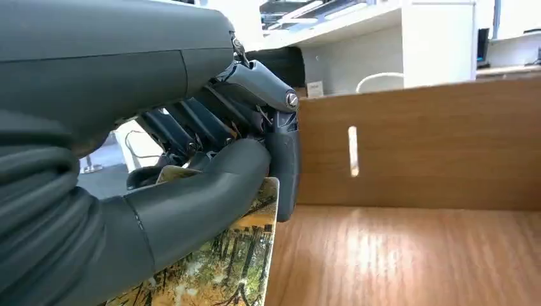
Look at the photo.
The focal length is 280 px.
**Question:** camera to the spot at pixel <443, 74> distance pls
(in cm) Use a full sentence.
**Answer:** The spot at pixel <443, 74> appears at a camera distance of 48.1 cm.

